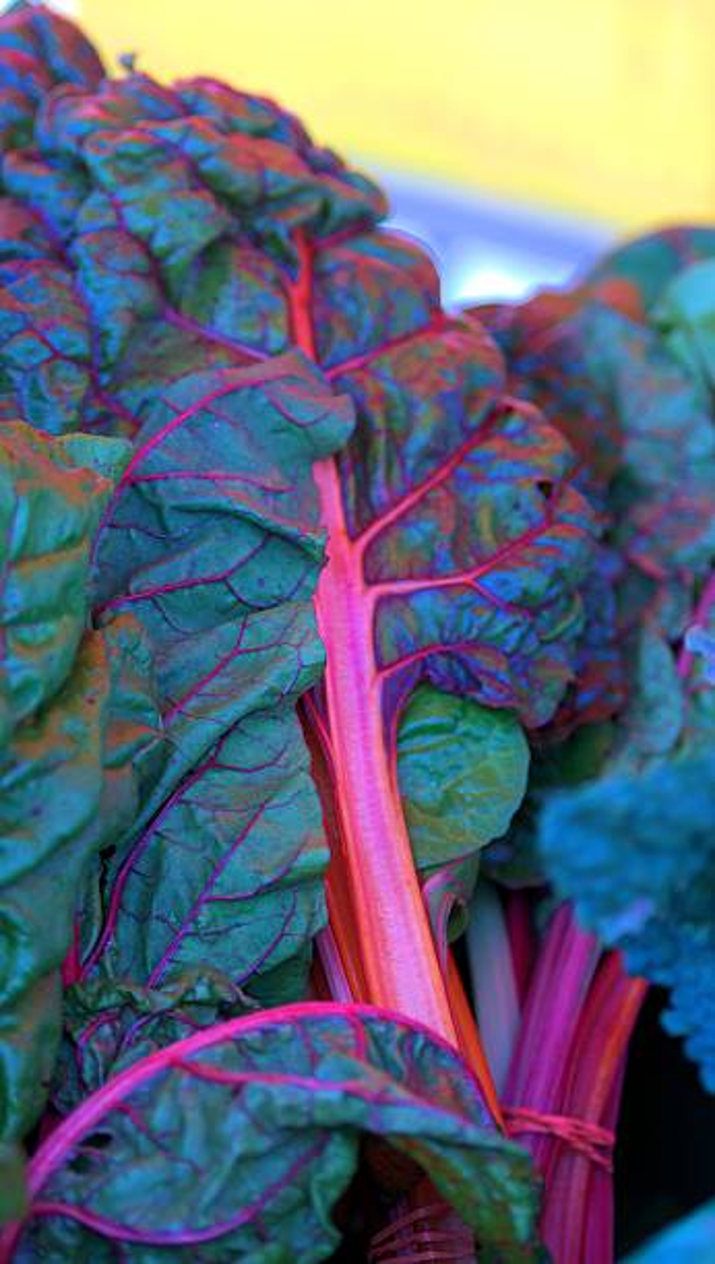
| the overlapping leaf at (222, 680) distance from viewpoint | 23.3 in |
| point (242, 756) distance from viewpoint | 23.2 in |
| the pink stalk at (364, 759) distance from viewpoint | 25.0 in |
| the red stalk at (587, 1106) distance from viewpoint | 25.5 in |
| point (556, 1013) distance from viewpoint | 26.6 in |
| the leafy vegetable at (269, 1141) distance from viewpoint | 19.8 in |
